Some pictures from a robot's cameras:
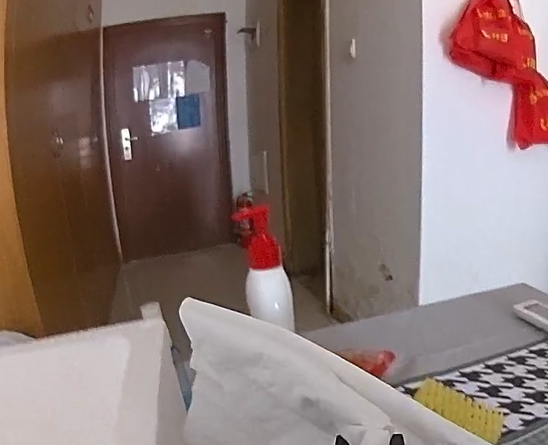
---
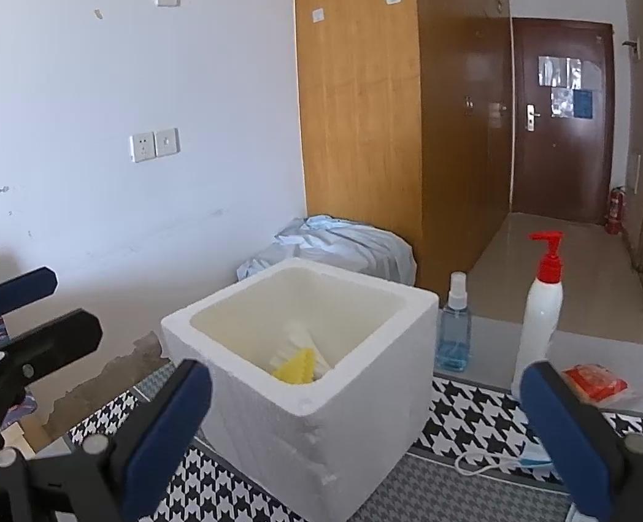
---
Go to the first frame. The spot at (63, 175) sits 195 centimetres from the camera.
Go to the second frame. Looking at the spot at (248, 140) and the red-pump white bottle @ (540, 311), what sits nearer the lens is the red-pump white bottle @ (540, 311).
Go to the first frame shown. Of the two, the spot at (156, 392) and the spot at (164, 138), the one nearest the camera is the spot at (156, 392).
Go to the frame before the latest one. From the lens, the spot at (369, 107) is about 173 centimetres away.
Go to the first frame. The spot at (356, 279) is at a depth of 203 centimetres.
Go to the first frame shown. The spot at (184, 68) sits 365 centimetres from the camera.
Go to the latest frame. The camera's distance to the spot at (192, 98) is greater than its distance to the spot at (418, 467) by 86 centimetres.
